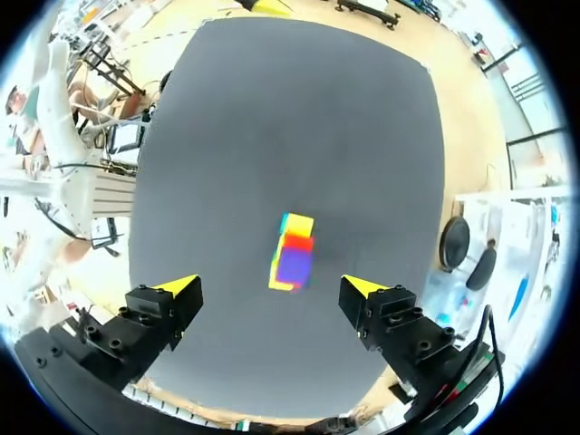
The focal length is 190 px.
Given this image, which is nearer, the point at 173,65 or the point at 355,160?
the point at 355,160

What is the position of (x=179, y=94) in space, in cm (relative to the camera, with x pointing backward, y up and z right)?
(-31.7, 25.1, -21.1)

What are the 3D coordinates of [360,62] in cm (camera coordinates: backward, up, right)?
(-31.0, 33.9, 18.8)

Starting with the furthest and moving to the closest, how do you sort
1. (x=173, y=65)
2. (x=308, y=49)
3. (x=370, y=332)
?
(x=173, y=65)
(x=308, y=49)
(x=370, y=332)

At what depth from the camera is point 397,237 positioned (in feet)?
1.04

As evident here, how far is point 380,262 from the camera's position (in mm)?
320

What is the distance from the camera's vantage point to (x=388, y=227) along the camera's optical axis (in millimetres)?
318

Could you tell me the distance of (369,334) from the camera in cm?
6.9

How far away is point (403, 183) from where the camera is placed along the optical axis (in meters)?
0.32

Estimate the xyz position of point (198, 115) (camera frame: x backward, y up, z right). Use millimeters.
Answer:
(-318, 187, -156)

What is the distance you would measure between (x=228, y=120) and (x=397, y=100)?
0.36m

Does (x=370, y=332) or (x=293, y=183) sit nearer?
(x=370, y=332)

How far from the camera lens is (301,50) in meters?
0.31

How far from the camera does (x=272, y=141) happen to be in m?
0.32

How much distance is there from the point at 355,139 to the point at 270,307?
0.35 metres

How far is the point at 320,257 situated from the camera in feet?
1.05

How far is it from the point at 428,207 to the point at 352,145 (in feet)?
0.70

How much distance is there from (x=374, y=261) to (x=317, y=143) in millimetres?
241

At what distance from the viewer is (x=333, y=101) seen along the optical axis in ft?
1.03

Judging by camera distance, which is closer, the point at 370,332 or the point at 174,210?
the point at 370,332

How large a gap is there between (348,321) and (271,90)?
0.48 meters

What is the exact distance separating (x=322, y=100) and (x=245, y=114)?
0.487 ft

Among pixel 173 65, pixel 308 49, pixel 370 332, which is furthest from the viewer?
pixel 173 65
